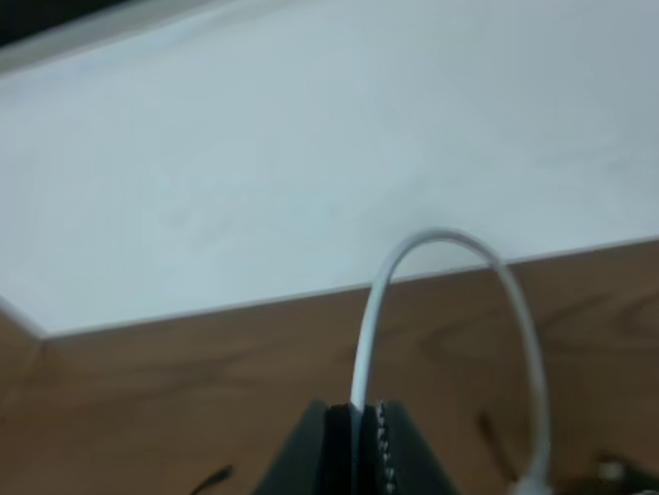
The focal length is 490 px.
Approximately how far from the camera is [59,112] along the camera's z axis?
0.49 m

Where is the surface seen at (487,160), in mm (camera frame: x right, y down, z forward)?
(158, -86, 482)

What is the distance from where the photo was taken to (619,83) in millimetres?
414

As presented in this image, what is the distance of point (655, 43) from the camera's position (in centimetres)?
38.8

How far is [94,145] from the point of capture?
0.52 meters

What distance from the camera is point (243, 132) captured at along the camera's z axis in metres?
0.49

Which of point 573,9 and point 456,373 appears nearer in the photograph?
point 573,9

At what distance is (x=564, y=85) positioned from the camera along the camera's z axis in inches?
16.55

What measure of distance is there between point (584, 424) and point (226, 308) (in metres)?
0.46

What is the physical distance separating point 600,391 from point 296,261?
0.36 m

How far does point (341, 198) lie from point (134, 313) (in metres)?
0.37

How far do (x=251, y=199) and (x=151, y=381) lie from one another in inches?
11.17

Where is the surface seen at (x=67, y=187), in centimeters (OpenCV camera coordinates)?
(-29.1, -6.6, 55.9)

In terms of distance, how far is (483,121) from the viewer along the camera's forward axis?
0.45 metres

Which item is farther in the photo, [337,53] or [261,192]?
[261,192]

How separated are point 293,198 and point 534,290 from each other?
0.950ft

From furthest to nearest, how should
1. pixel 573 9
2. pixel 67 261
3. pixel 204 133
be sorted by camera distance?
pixel 67 261 > pixel 204 133 > pixel 573 9

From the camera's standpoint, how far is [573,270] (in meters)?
0.54

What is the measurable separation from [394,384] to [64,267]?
1.488ft

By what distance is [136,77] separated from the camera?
461 millimetres

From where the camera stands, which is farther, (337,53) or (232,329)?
(232,329)

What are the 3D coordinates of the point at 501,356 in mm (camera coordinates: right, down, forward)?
(180, 114, 500)

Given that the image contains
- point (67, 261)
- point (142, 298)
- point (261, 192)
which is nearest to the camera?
point (261, 192)
